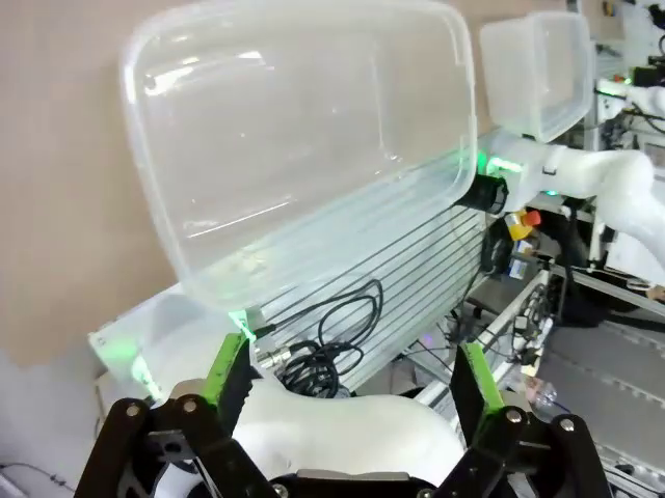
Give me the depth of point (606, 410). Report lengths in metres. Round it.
2.08m.
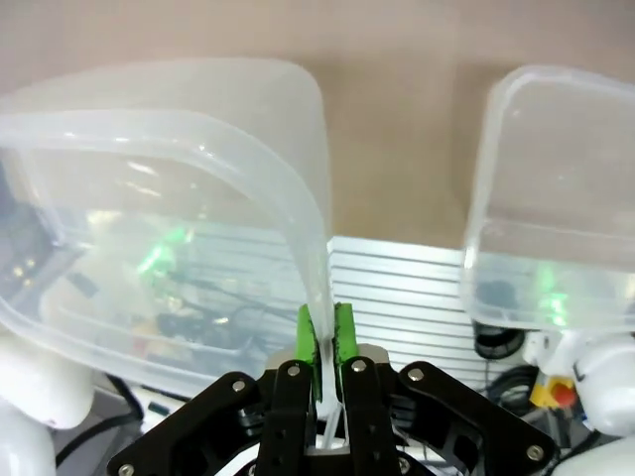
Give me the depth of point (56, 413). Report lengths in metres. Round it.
0.33m.
